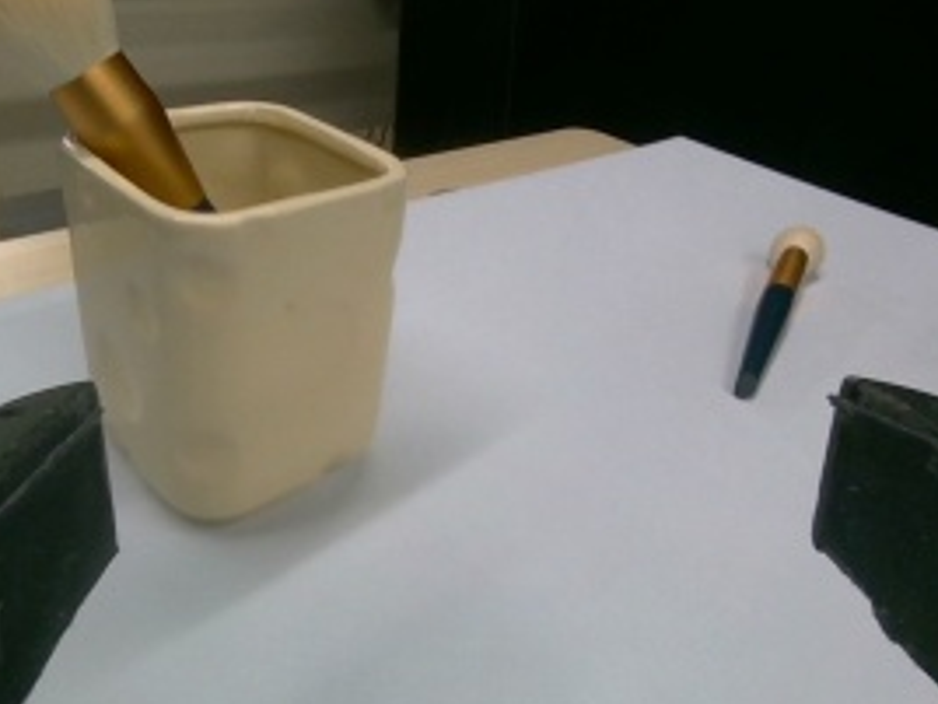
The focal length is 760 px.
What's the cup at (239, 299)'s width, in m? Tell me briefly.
A gripper closing on the cup at (239, 299) needs an opening of about 0.098m.
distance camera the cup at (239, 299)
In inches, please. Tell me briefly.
From where the picture was taken, the cup at (239, 299) is about 7.6in away.
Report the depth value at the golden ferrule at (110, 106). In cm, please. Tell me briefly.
Looking through the camera, the golden ferrule at (110, 106) is about 20.3cm away.
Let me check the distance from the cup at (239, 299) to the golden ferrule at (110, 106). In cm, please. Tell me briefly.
Measured in 3D, the distance from the cup at (239, 299) to the golden ferrule at (110, 106) is 6.5cm.
